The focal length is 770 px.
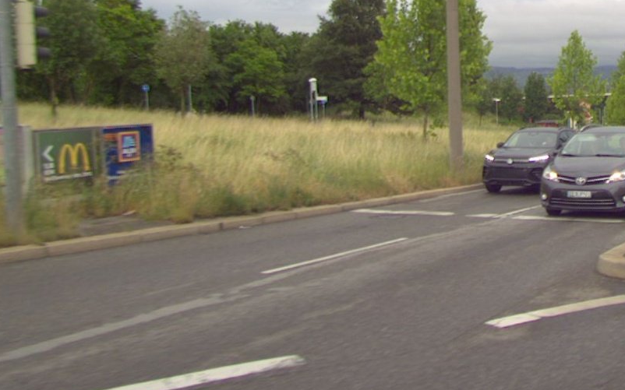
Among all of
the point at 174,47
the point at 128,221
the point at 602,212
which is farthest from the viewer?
the point at 174,47

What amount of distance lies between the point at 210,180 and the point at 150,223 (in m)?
1.73

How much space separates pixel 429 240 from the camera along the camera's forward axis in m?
10.5

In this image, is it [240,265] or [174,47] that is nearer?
[240,265]

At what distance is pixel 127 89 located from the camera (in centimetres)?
6889

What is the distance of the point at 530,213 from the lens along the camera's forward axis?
1331 cm

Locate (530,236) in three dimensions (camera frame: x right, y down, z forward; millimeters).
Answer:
(3007, 570, 10464)

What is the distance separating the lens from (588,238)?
10079mm

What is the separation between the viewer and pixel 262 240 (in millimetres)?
11073

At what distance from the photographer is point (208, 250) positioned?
10.3 metres

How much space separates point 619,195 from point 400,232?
3962 millimetres

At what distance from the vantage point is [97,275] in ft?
29.0

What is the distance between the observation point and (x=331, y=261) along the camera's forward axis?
9.15 meters

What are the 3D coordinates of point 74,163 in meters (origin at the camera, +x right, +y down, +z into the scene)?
(-3.88, -0.53, 14.14)

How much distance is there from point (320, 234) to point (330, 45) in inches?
2679

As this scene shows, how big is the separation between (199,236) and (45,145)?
3.65m

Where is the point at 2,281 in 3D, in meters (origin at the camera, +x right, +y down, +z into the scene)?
(-3.06, 0.82, 8.80)

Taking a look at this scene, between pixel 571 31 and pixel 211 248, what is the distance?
41.0 m

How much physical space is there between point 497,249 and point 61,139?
808 centimetres

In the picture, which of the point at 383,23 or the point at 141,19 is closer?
the point at 383,23

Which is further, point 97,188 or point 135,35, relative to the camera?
point 135,35

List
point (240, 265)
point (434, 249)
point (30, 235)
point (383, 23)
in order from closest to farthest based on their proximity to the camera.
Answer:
point (240, 265) → point (434, 249) → point (30, 235) → point (383, 23)

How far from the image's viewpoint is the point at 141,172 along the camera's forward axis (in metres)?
14.6
